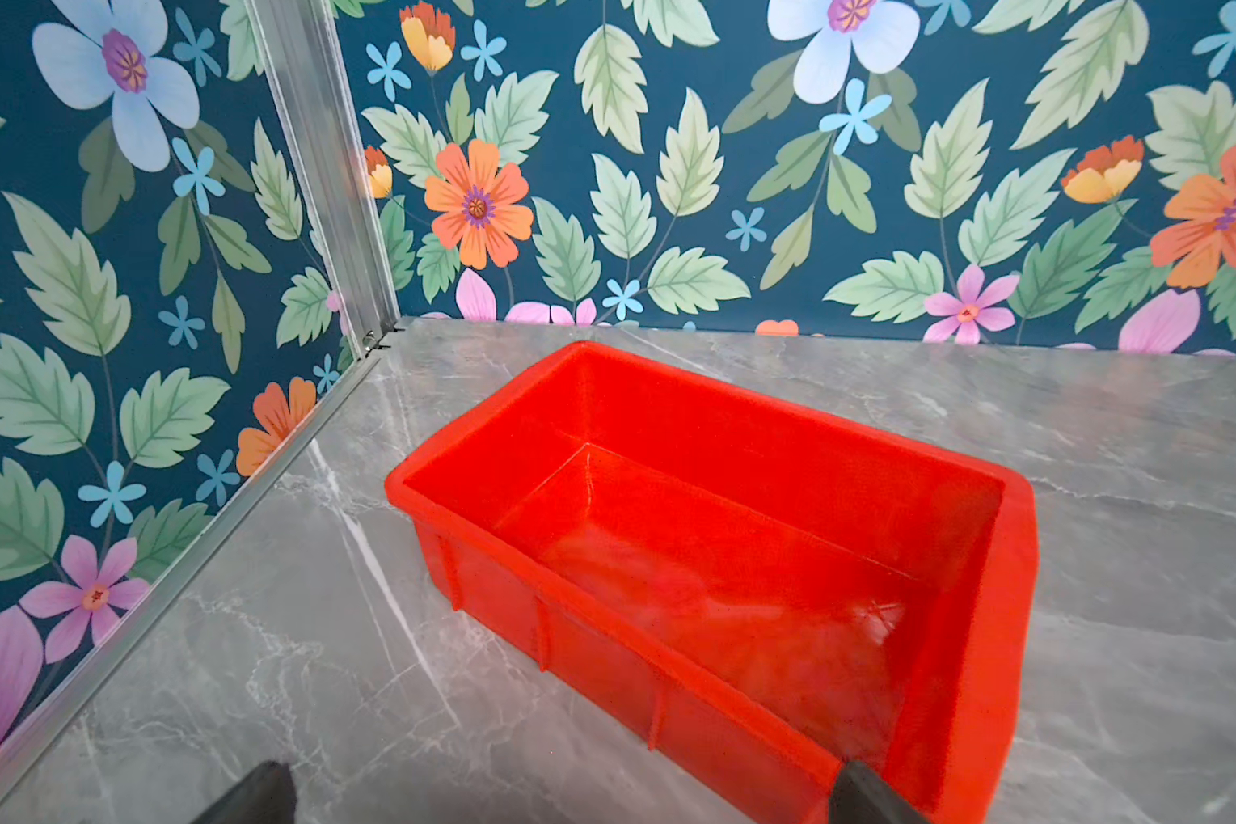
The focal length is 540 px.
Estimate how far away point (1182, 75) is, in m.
0.317
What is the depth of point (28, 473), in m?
0.249
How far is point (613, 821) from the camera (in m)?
0.169
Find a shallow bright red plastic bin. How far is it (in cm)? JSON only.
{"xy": [759, 569], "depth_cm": 23.8}
